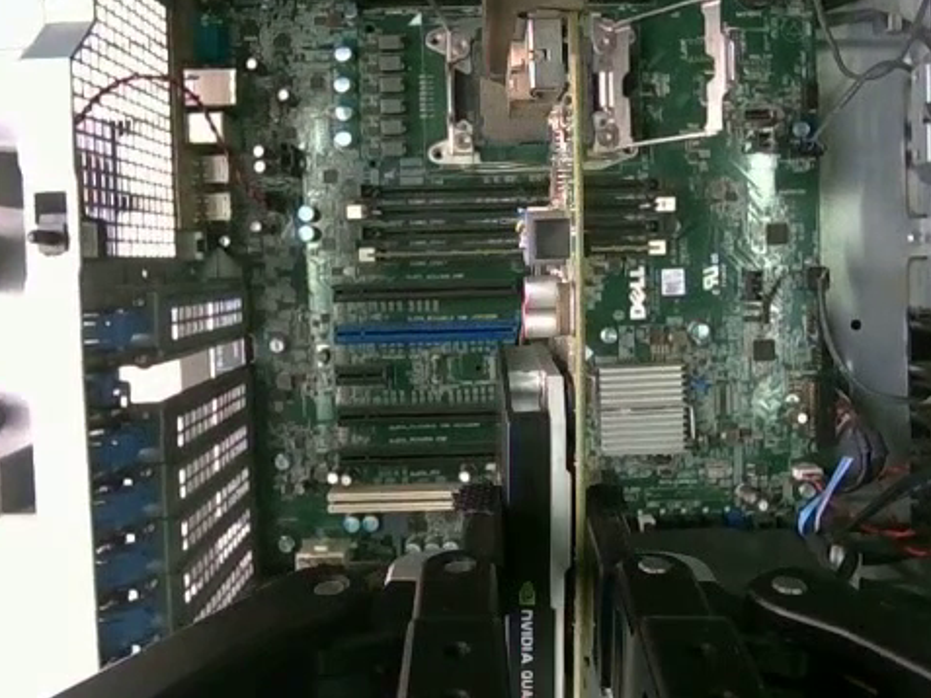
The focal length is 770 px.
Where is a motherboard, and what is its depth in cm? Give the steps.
Position in the image: (395, 242)
Opposite edges: (230, 248), (816, 213)
Size in pixels = sqrt((816 - 230)**2 + (248 - 213)**2) = 587 px
Physical size ~ 29.4 cm
Distance = focal length * physical size / size in pixels = 770 * 29.4 / 587 = 38.6 cm
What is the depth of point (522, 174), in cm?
38.2
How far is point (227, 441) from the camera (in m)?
0.344
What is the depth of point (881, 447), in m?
0.389
